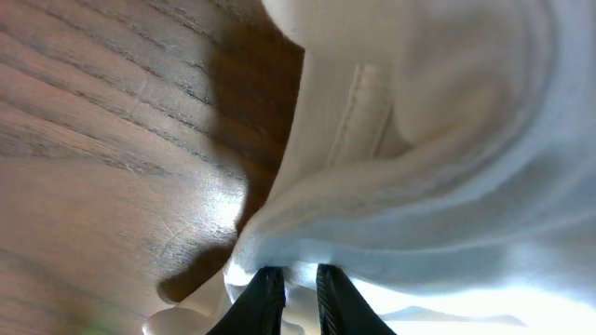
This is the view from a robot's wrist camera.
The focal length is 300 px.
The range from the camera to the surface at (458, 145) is 3 inches.
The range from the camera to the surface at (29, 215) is 4 inches.
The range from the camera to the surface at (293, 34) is 3 inches.
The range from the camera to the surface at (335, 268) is 3 inches.
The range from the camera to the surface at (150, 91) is 3 inches.
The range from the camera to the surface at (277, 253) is 3 inches.
